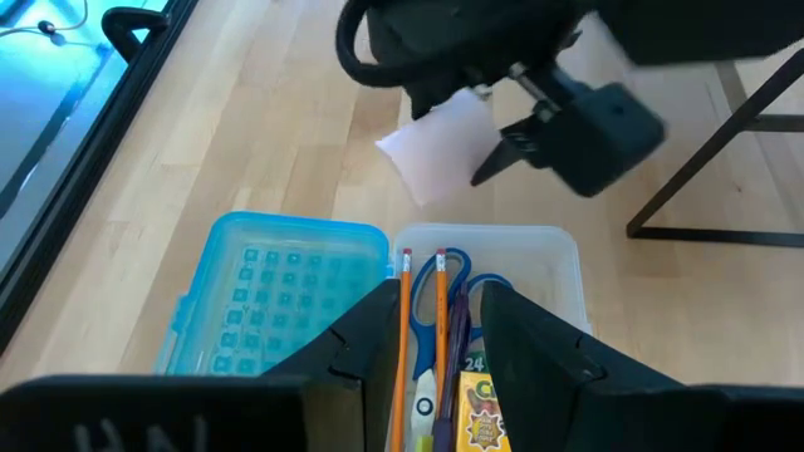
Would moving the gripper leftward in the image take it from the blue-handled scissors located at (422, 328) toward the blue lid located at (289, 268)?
Yes
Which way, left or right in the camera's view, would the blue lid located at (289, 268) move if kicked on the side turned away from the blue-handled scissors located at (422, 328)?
Right
